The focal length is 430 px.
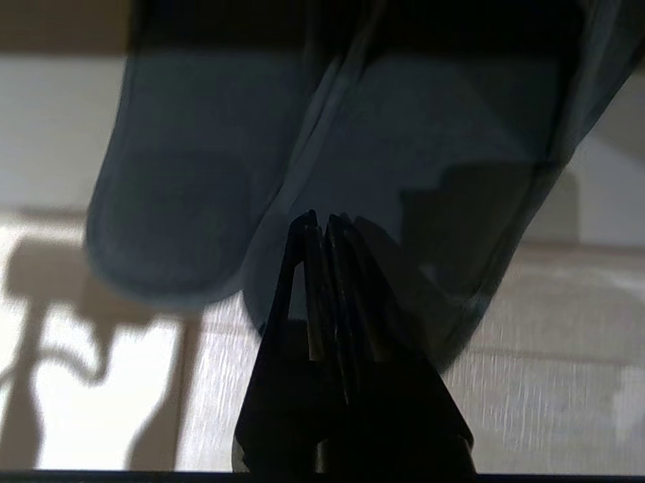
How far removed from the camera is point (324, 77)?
0.156 m

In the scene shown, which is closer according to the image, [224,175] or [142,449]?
[224,175]

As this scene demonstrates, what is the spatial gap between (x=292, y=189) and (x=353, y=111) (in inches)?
1.39

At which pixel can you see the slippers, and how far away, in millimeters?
[179, 201], 154 millimeters

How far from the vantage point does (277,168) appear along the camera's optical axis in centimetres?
15.4

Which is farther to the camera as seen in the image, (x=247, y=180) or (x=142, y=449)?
(x=142, y=449)

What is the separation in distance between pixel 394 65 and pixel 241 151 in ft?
0.208

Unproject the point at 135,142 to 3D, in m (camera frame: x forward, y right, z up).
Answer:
(0.156, -0.070, 0.037)

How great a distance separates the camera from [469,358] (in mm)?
230

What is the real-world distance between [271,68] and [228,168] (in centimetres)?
4.0

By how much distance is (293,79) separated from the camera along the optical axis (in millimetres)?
156

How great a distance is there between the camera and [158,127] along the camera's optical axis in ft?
0.513

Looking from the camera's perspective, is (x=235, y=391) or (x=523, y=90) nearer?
(x=523, y=90)

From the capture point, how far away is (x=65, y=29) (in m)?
0.175

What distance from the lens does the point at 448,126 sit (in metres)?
0.160

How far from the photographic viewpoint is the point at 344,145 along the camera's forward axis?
0.157m

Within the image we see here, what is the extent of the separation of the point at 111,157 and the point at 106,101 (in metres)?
0.033

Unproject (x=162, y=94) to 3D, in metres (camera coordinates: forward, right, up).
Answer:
(0.158, -0.061, 0.056)
